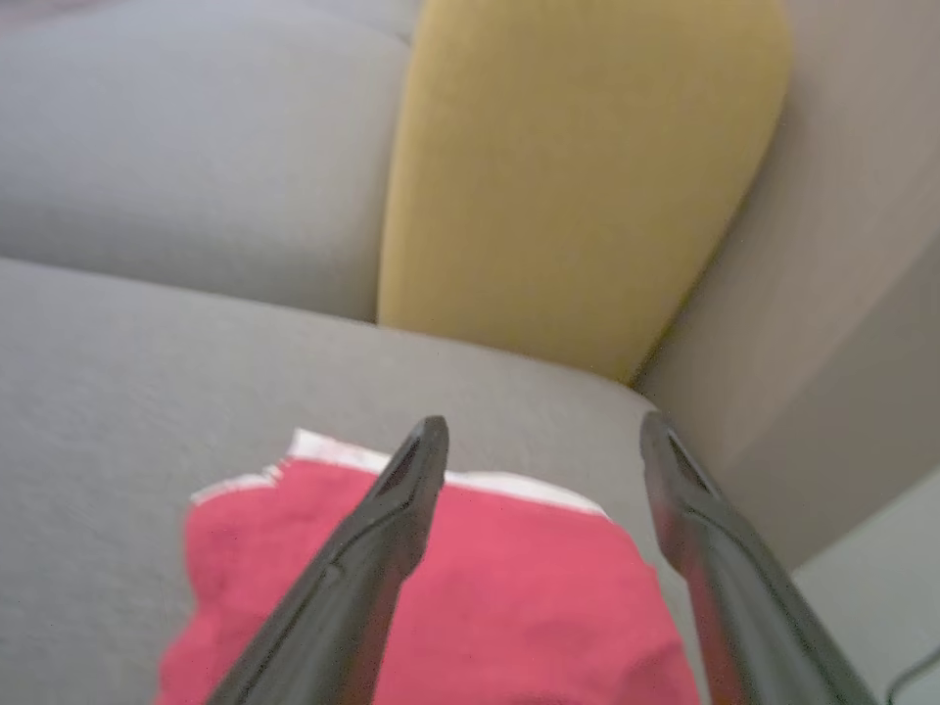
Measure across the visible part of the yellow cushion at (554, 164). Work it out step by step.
Actual size ≈ 29.6 cm
Edge pixels: (397, 137), (741, 198)
Apparent size = √((741 - 397)² + (198 - 137)²) = 349 px
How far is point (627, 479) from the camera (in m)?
0.35
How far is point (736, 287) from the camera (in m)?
0.45
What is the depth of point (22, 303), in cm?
29.5
